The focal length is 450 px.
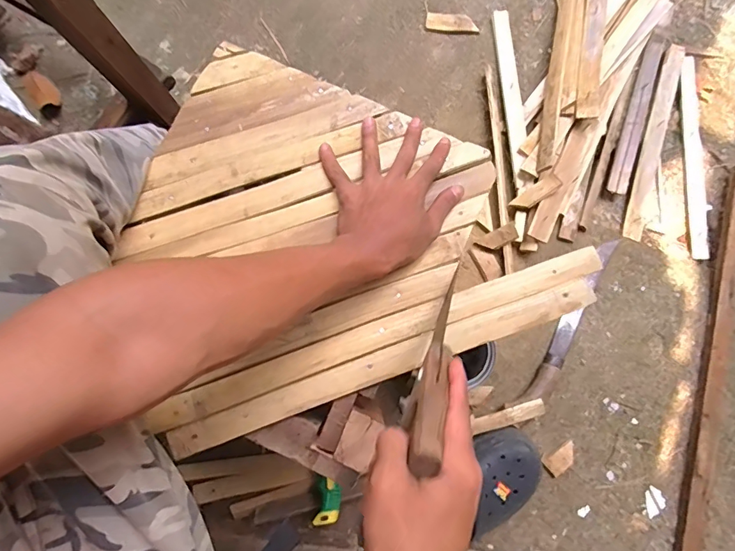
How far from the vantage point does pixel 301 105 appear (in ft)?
1.66

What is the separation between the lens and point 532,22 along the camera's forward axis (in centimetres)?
85.7

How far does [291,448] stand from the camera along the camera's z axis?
45.2 centimetres

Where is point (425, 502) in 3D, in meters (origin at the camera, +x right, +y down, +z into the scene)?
(0.034, 0.132, 0.262)

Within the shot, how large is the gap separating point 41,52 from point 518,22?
2.946 feet

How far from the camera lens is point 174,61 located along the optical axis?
0.85 meters

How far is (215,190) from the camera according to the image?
484 millimetres

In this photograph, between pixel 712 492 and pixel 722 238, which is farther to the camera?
pixel 722 238

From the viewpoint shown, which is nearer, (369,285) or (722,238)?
(369,285)

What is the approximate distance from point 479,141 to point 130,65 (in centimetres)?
56.2

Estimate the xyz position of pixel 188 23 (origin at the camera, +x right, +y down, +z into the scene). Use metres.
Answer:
(-0.341, -0.482, 0.863)

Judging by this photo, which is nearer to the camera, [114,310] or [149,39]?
[114,310]

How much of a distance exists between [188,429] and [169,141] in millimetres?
303

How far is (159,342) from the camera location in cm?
24.9

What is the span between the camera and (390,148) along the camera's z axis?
505 mm

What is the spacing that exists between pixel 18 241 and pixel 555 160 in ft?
2.40

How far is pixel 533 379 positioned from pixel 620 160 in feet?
1.42

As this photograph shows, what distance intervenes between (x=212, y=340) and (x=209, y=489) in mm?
536

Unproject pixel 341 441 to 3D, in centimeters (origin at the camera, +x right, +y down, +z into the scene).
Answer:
(-2.6, 16.7, 45.4)

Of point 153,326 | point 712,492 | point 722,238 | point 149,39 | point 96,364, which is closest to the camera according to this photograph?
point 96,364

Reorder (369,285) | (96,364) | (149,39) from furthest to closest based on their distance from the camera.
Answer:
(149,39) → (369,285) → (96,364)

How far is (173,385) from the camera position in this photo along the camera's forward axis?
25.2 cm

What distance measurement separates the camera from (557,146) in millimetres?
755
